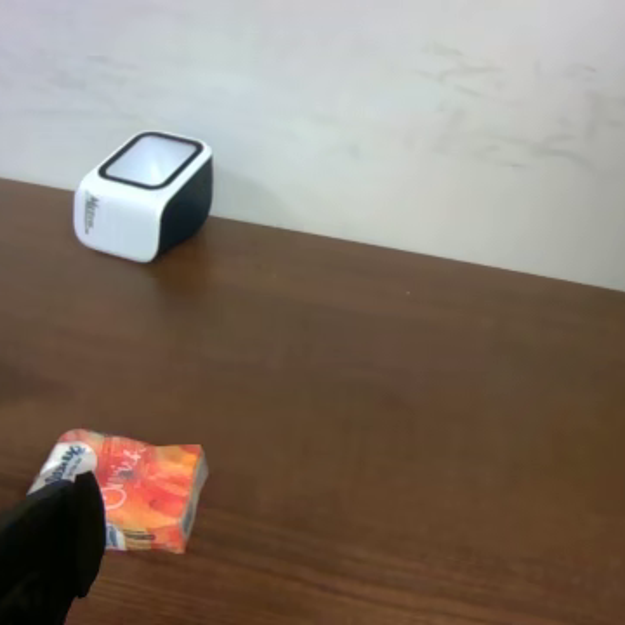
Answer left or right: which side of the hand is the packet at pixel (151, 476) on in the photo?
left

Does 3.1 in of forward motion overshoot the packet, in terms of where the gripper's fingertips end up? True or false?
false

